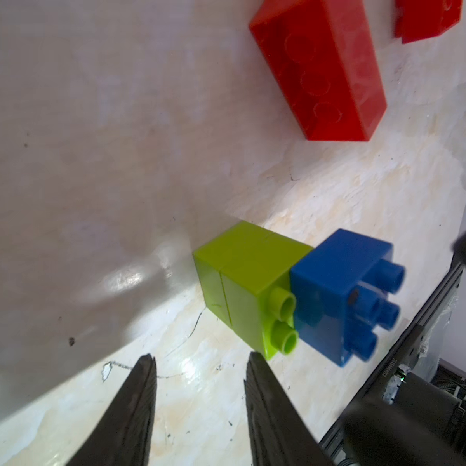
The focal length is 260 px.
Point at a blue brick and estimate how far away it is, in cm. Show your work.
Position in the image: (346, 277)
Endpoints: (308, 343), (383, 241)
Size in pixels = sqrt((383 - 308)^2 + (343 - 241)^2) = 127 px
True size ≈ 4.4 cm
Distance = focal length * true size / size in pixels = 260 * 4.4 / 127 = 9.0 cm
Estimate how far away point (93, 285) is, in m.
0.092
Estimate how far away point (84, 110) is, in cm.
7.8
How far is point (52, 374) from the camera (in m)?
0.091
